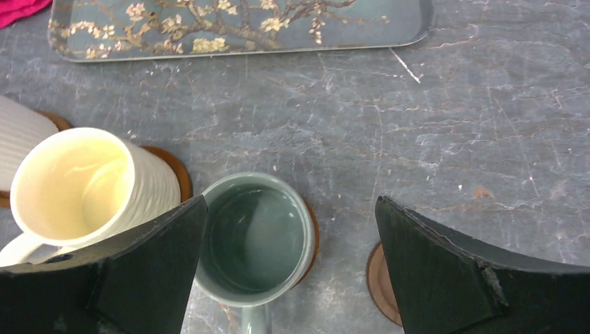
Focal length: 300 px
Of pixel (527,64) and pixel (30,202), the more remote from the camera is pixel (527,64).
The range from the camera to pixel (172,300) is 107 mm.
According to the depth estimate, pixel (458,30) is 347 mm from the camera.
